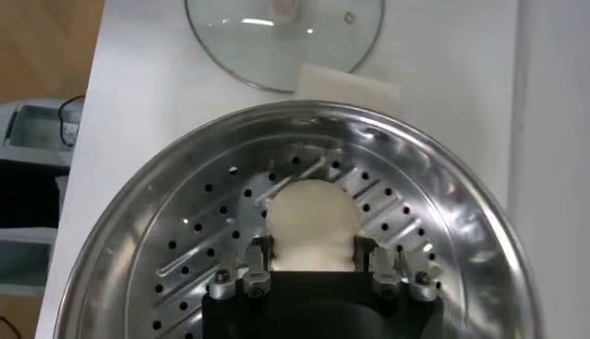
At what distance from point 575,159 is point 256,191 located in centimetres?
47.7

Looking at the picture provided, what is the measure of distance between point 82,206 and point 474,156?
0.535 metres

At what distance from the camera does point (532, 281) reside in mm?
189

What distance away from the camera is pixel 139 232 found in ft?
0.736

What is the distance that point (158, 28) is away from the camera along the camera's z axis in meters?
0.420

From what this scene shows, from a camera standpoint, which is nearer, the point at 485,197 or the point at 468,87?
the point at 485,197

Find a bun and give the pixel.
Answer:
(312, 227)

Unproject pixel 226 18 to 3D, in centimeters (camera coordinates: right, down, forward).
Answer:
(-9.5, -21.1, 42.3)

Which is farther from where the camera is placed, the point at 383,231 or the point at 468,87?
the point at 468,87

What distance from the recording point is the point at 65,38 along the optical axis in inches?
43.49

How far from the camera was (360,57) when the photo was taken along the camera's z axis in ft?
1.406

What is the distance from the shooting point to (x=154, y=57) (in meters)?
0.414

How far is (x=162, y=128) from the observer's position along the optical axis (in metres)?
0.404

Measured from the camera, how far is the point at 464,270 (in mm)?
230

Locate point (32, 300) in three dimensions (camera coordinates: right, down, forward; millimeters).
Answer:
(-891, 446, 1028)

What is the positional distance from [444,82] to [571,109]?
0.636 ft

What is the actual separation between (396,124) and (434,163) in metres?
0.038

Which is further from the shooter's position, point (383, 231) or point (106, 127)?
point (106, 127)
